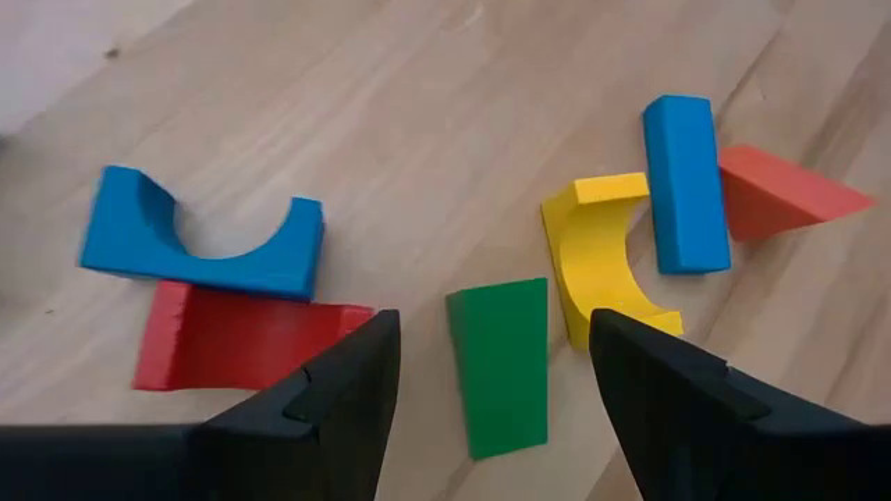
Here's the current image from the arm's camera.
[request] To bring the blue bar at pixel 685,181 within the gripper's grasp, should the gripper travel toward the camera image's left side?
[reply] No.
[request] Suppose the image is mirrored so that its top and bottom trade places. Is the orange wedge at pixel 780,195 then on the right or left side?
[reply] Right.
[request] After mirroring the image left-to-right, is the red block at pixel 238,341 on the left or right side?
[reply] Right.
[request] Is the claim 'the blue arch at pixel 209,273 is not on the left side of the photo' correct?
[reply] No.
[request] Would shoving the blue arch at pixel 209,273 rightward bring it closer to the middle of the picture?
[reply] Yes.
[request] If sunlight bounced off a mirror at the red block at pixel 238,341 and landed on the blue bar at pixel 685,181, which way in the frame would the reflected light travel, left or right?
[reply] Right.
